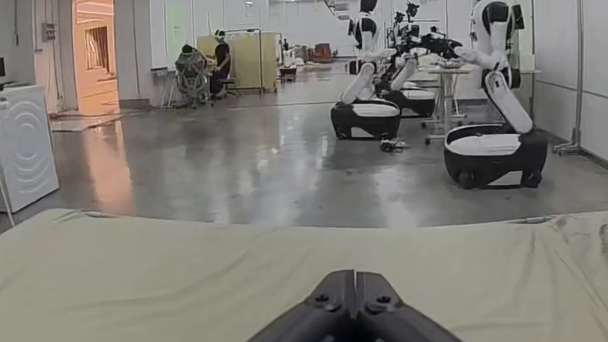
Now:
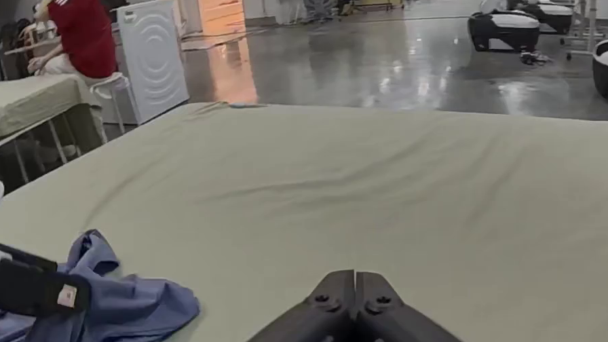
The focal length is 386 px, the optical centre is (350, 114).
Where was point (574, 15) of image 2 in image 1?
[435, 99]
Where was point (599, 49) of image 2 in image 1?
[449, 137]
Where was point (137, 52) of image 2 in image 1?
[9, 139]
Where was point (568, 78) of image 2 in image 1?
[424, 163]
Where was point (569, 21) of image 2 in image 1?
[432, 104]
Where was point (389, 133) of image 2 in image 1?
[217, 249]
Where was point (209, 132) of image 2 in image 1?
[69, 242]
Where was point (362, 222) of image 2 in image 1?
[180, 334]
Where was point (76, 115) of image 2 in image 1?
out of view
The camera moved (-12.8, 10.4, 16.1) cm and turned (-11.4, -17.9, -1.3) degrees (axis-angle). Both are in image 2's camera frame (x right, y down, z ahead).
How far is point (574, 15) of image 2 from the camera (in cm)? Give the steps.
Same point in image 1: (435, 99)
Lens distortion: too large to triangulate
Depth by eye ≈ 436.0 cm
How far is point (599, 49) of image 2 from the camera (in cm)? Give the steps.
Same point in image 1: (449, 137)
Lens distortion: too large to triangulate
Depth by eye ≈ 223.4 cm
